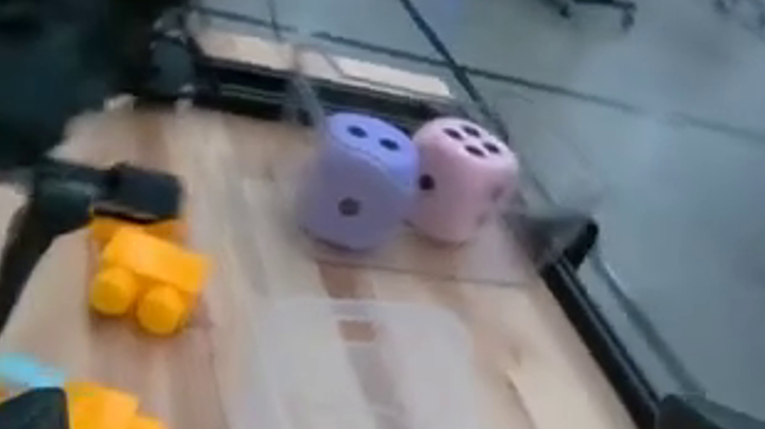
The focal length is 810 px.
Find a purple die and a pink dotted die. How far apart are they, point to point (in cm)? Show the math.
Purple die: at (359, 186), depth ~ 61.2 cm
Pink dotted die: at (470, 161), depth ~ 65.3 cm
Difference in the image plane ~ 9.7 cm
Depth difference = 65.3 - 61.2 = 4.1 cm
Distance = sqrt(difference in the image plane**2 + depth difference**2) = sqrt(9.7**2 + 4.1**2) = 10.5 cm
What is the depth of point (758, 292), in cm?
291.4
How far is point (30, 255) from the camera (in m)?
0.37
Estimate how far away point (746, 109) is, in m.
4.60
